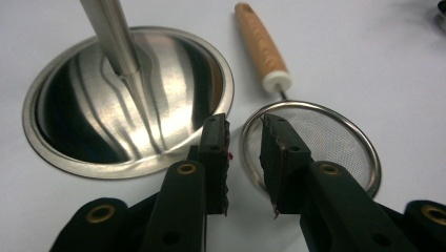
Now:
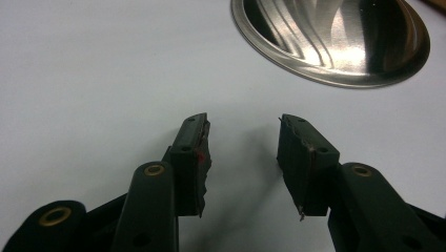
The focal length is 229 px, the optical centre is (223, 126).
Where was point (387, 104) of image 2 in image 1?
hidden
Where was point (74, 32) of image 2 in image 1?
out of view
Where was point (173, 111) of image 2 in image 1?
out of view
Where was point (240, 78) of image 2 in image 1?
[17, 202]
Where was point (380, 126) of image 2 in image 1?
hidden
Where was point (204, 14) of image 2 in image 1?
out of view
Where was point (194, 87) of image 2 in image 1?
out of view
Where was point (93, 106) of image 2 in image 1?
out of view
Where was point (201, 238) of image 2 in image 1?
out of view
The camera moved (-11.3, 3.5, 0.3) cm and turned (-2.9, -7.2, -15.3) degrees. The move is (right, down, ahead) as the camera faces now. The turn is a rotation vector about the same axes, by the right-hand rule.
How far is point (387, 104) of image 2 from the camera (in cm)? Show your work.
Same point in image 1: hidden, so can't triangulate
Estimated depth ≈ 13.4 cm
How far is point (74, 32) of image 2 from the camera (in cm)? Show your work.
Same point in image 1: out of view, so can't triangulate
Estimated depth ≈ 14.7 cm
